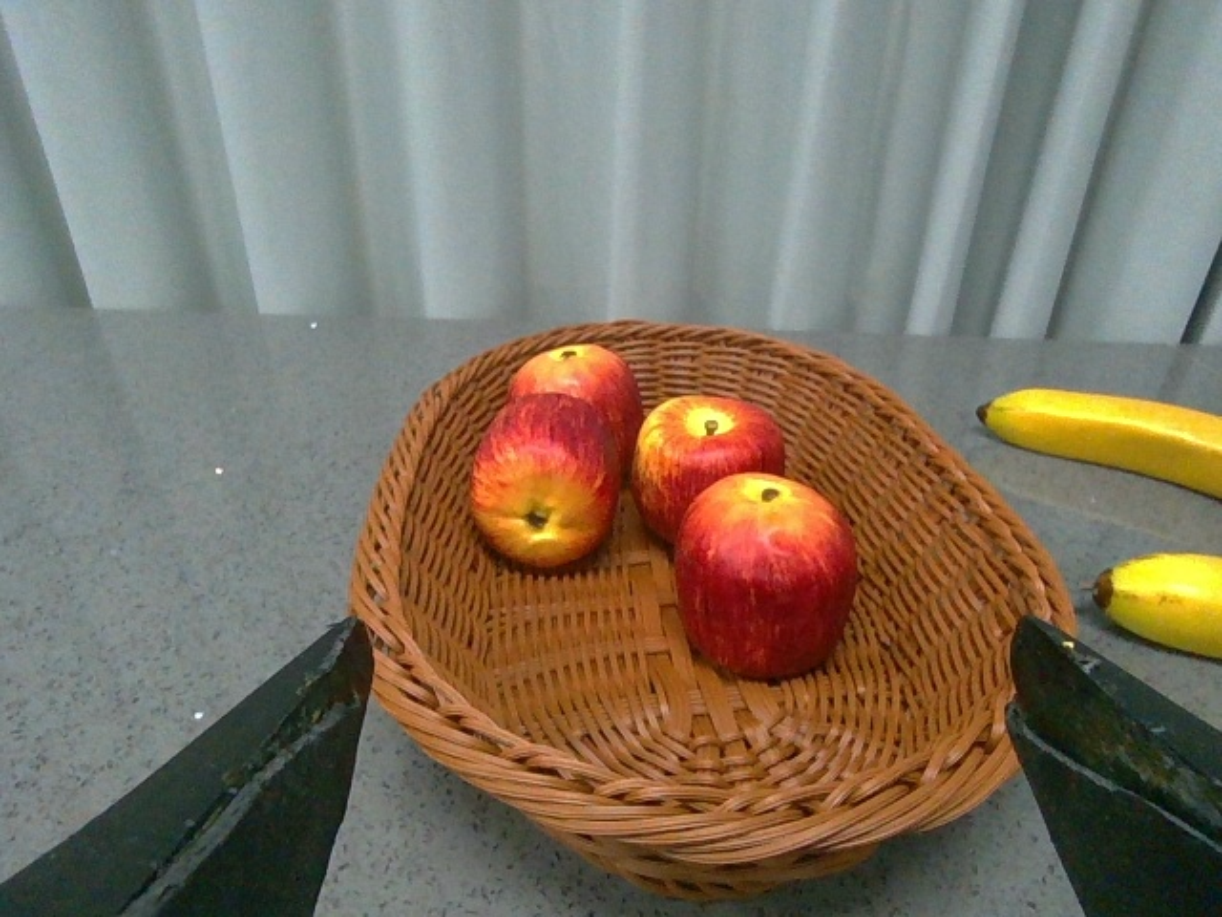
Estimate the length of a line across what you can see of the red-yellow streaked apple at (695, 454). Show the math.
Physical size ~ 7.0 cm
Opposite edges: (633, 493), (766, 410)
Apparent size = sqrt((766 - 633)**2 + (493 - 410)**2) = 157 px
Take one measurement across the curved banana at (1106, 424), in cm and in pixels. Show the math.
Physical size ~ 4.1 cm
Opposite edges: (1097, 462), (1114, 396)
Apparent size = sqrt((1114 - 1097)**2 + (462 - 396)**2) = 68 px
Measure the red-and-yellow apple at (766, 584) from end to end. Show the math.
Physical size ~ 7.4 cm
Opposite edges: (766, 474), (766, 677)
Apparent size = 677 - 474 = 203 px
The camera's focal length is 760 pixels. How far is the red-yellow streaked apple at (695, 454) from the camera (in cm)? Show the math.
Depth = focal length * physical size / apparent size = 760 * 7.0 / 157 = 33.9 cm
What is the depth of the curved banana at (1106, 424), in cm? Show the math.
Depth = focal length * physical size / apparent size = 760 * 4.1 / 68 = 45.8 cm
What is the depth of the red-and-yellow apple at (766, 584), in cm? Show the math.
Depth = focal length * physical size / apparent size = 760 * 7.4 / 203 = 27.7 cm
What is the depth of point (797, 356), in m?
0.428
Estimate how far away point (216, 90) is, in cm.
57.7
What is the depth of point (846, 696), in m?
0.276
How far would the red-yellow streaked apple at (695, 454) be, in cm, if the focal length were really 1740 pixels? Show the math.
Depth = focal length * physical size / apparent size = 1740 * 7.0 / 157 = 77.6 cm
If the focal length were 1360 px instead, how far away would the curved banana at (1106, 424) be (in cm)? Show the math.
Depth = focal length * physical size / apparent size = 1360 * 4.1 / 68 = 82.0 cm
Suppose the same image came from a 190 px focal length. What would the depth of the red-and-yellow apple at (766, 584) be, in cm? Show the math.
Depth = focal length * physical size / apparent size = 190 * 7.4 / 203 = 6.9 cm
